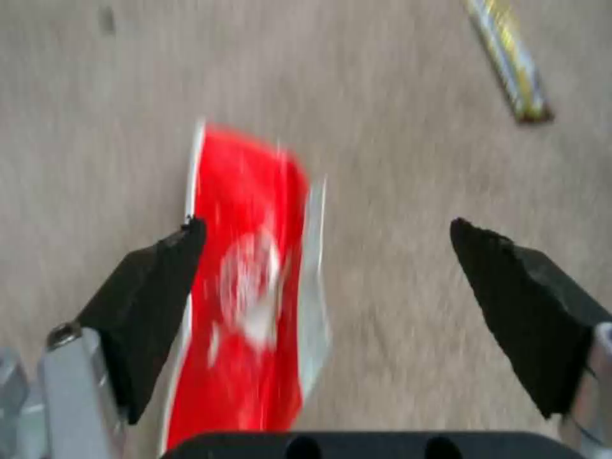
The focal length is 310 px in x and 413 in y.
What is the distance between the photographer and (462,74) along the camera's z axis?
15.17 inches

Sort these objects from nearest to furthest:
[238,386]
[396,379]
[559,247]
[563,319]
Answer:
1. [563,319]
2. [238,386]
3. [396,379]
4. [559,247]

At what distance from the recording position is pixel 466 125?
363mm

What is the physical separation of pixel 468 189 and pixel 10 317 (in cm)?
39.1

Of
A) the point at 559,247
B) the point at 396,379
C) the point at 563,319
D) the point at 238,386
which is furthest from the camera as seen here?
the point at 559,247

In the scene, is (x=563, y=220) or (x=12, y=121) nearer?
(x=12, y=121)

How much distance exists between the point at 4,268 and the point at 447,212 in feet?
1.169

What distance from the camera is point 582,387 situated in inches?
2.86

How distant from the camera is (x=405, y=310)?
27.3 cm

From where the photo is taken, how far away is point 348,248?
0.271m

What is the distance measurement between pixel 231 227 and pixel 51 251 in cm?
11.6

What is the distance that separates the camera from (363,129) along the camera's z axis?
31.2 centimetres

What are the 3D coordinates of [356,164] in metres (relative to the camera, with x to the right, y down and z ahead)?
(0.046, -0.047, 0.297)

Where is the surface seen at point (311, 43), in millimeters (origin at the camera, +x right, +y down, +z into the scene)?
(3, -143, 318)

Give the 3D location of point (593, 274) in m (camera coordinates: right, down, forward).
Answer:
(0.339, 0.040, 0.369)

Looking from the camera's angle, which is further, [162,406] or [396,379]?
[396,379]

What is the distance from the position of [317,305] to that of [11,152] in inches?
8.83

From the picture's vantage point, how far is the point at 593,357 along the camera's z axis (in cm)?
7.1

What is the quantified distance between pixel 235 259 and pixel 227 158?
0.175ft

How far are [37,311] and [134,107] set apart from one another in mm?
125

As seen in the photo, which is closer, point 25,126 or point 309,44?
point 25,126

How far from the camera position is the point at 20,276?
191 millimetres

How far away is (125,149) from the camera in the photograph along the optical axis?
9.10 inches
